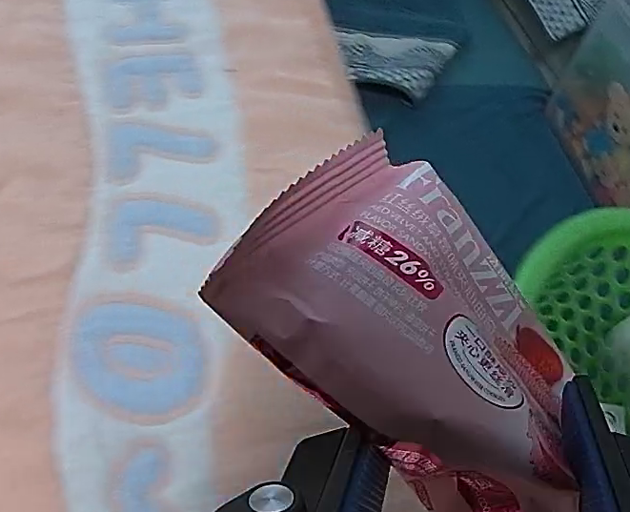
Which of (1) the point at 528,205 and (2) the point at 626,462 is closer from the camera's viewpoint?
(2) the point at 626,462

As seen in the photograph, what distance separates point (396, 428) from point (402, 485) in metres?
0.138

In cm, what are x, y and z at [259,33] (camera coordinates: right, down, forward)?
(-3.8, -13.1, 33.7)

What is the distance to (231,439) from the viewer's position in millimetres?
217

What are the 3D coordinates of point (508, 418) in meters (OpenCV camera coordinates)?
(0.033, 0.029, 0.098)

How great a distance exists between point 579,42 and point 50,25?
2.612ft

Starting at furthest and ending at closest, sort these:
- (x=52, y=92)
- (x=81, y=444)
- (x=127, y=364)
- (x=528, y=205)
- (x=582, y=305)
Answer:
(x=528, y=205), (x=582, y=305), (x=52, y=92), (x=127, y=364), (x=81, y=444)

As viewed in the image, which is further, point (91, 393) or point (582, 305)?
point (582, 305)

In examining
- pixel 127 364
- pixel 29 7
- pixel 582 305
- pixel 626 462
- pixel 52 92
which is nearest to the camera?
pixel 626 462

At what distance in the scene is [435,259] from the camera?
0.107 metres

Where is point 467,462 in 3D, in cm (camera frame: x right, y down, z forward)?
(2.6, 3.7, 9.8)

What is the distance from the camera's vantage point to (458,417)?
96 millimetres

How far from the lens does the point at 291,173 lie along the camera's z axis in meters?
0.289

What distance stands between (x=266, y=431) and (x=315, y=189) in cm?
14.0

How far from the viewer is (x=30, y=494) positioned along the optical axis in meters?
0.186

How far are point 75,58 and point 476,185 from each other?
0.558 m

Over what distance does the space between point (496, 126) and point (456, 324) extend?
773mm

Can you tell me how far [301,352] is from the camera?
95mm

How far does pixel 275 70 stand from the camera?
32.4 cm

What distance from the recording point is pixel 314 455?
97 mm

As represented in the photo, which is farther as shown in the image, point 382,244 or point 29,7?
point 29,7

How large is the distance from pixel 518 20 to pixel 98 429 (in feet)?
3.235

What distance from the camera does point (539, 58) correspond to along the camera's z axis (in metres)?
0.915
